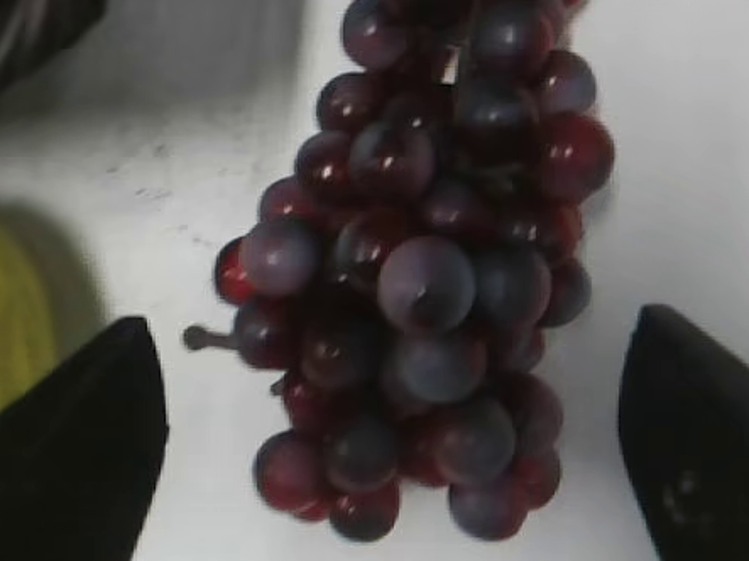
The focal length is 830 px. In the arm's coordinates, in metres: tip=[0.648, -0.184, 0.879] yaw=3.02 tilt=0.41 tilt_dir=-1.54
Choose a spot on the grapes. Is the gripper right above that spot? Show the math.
Grapes: pixel (438, 222)
Where the gripper would land: (407, 342)
Error right in the image ≈ 0.007 m
Error up in the image ≈ 0.021 m
Image right, in the arm's axes = (cos(yaw), sin(yaw)) = (cos(3.02), sin(3.02)) = (-0.993, 0.121)
Image up, in the arm's axes = (-sin(yaw), cos(yaw)) = (-0.121, -0.993)
Move = error right * image right + error up * image up = 0.007 * (-0.993, 0.121) + 0.021 * (-0.121, -0.993) = (-0.009, -0.020) m
New position = tip + move = (0.648, -0.184) + (-0.009, -0.020) = (0.639, -0.204) m
Length of the move = sqrt((-0.009)^2 + (-0.020)^2) = 0.022 m
Lined up (within 0.02 m)? 0.022 >= 0.02, so no
